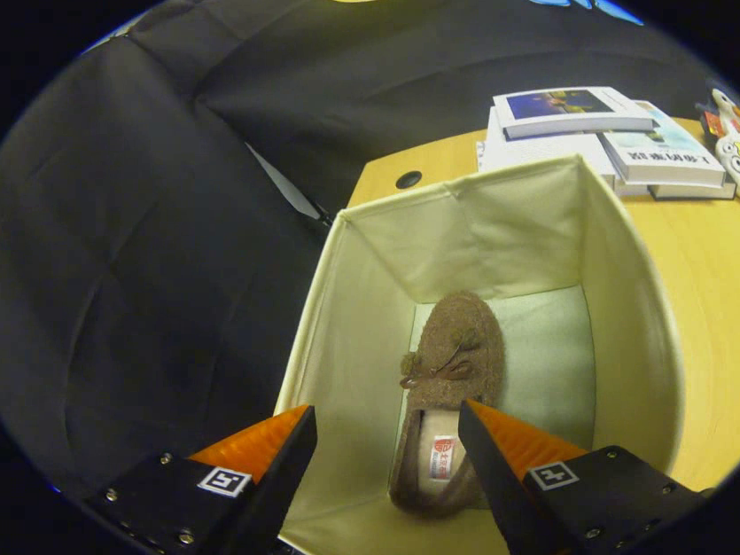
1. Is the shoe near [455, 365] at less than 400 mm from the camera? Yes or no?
yes
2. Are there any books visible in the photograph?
Yes, books are visible in the photograph.
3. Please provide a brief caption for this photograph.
Gripper above a brown shoe in a bin
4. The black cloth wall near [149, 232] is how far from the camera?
It's roughly 503 mm from the lens.
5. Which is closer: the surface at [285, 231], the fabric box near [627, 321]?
The fabric box near [627, 321] is the nearer one.
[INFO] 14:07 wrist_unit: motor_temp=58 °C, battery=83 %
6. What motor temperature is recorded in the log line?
58 °C
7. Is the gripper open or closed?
The gripper is open.
